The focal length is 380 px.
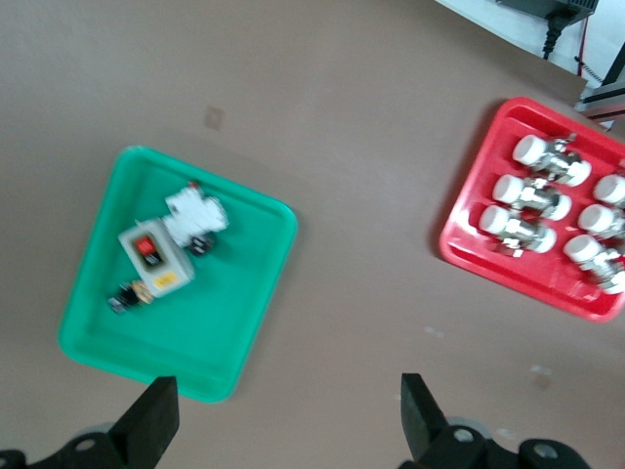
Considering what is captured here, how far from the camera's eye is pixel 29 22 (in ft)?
1.635

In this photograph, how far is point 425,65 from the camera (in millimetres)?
546

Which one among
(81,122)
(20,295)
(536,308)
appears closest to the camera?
(81,122)

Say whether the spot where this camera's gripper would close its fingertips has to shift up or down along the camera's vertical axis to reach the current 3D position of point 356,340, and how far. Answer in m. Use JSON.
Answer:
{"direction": "down", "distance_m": 0.102}

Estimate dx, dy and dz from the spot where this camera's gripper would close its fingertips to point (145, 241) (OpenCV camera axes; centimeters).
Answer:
(-21.9, -5.8, 34.5)

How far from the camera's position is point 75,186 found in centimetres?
53.8

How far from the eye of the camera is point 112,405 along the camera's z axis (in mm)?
599

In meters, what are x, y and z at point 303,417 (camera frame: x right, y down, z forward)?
(-0.021, 0.298, 0.628)

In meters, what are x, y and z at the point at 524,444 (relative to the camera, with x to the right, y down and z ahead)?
(0.055, 0.054, 0.099)

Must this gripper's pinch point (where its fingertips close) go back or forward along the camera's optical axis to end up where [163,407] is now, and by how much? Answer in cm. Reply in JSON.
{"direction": "back", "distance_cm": 2.8}

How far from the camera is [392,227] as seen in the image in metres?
0.584

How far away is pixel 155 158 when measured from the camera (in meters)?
0.520

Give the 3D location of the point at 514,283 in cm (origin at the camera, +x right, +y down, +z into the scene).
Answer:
(31.3, 7.1, 59.4)

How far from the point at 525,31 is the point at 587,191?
10.41 inches

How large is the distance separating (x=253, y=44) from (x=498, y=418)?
0.725 m

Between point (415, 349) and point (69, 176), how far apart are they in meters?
0.588

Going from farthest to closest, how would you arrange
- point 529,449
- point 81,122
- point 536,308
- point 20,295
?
point 536,308 > point 20,295 > point 81,122 > point 529,449

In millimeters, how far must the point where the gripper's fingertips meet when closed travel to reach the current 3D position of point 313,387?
491

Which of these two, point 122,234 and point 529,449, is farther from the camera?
point 122,234

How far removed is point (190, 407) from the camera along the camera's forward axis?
0.610 m

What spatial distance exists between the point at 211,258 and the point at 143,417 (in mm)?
462

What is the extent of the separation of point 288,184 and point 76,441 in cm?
47.7

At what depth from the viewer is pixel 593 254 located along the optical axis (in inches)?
22.55

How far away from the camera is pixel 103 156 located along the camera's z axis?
534mm

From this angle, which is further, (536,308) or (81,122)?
(536,308)

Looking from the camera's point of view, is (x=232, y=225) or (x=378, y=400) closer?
(x=232, y=225)

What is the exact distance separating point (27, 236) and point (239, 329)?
336mm
